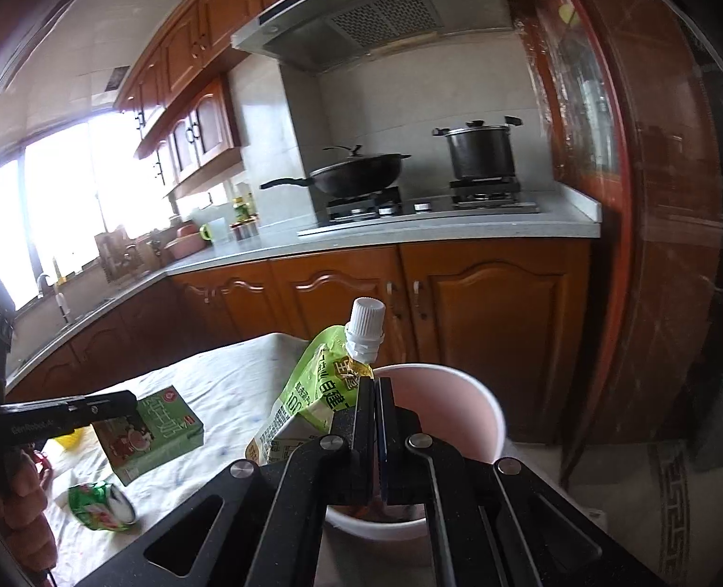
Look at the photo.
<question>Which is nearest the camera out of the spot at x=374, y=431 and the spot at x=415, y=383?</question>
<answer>The closer one is the spot at x=374, y=431.</answer>
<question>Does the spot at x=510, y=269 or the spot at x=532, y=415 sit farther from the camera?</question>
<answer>The spot at x=532, y=415 lies farther out.</answer>
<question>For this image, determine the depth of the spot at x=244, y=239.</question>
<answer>About 1386 millimetres.</answer>
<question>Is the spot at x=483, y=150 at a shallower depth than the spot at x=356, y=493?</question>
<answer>No</answer>
